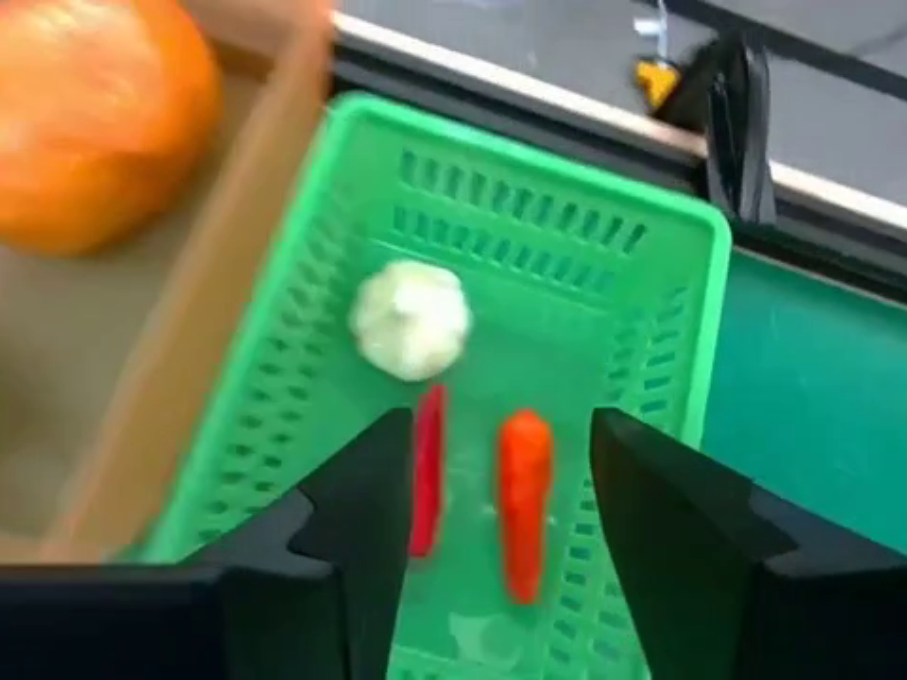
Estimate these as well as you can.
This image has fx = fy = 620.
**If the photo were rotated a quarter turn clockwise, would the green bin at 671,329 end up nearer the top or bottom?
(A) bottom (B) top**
A

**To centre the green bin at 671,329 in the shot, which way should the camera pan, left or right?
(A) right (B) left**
A

